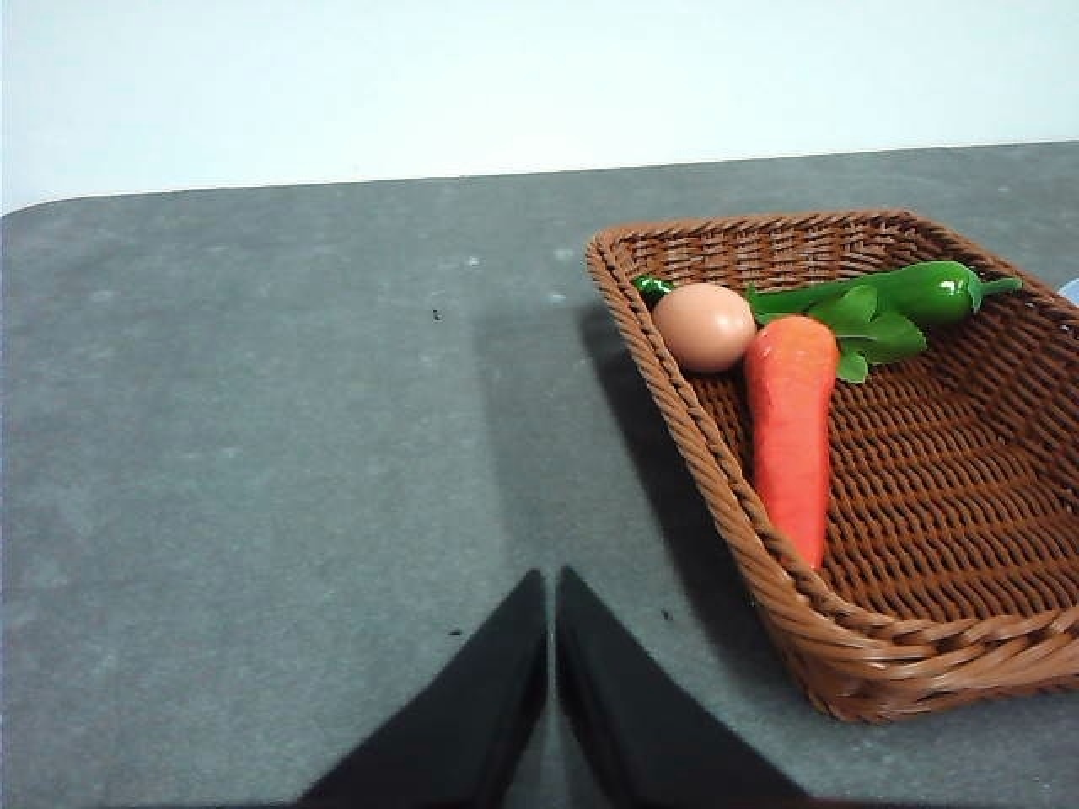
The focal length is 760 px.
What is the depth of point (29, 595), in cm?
28.1
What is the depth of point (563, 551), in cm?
29.8
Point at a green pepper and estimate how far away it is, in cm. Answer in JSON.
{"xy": [919, 292], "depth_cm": 36.2}
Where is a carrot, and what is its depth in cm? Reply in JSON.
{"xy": [791, 430], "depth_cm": 29.3}
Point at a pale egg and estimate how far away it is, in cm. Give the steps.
Pixel: (705, 326)
Opposite edges: (686, 285), (730, 367)
Size in pixels = sqrt((730 - 686)^2 + (367 - 285)^2) = 93 px
Real size ≈ 4.6 cm
Depth = focal length * real size / size in pixels = 760 * 4.6 / 93 = 37.6 cm
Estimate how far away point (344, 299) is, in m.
0.491
